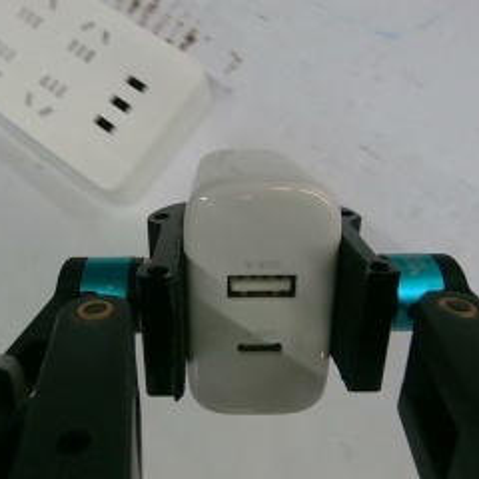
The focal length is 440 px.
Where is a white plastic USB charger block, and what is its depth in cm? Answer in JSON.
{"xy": [262, 216], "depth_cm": 8.7}
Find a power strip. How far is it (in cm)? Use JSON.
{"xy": [88, 82], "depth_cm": 23.9}
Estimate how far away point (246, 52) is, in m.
0.261
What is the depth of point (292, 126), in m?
0.248
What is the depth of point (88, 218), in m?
0.255
